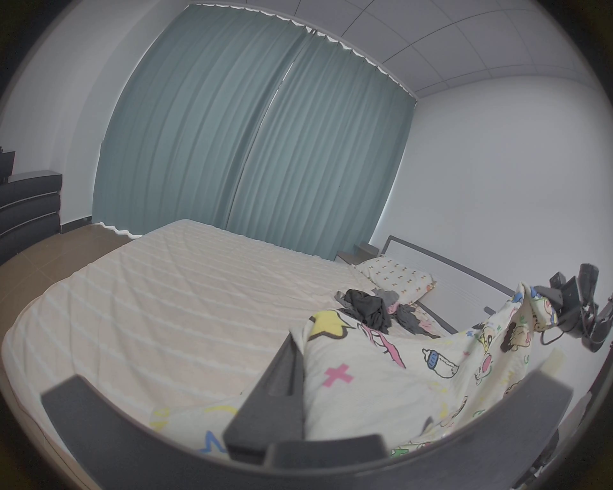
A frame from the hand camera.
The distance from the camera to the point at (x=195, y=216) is 1.39 meters.
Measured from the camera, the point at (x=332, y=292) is 0.91 meters away.
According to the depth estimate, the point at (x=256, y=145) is 1.36 meters from the camera.
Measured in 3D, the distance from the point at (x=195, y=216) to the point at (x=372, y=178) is 1.96 meters.
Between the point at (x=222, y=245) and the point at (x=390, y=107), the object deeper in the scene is the point at (x=390, y=107).
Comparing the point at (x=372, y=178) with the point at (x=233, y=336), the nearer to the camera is the point at (x=233, y=336).
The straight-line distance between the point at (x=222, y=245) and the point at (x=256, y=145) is 1.01 meters.
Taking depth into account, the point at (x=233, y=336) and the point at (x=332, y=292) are 0.62 meters apart.
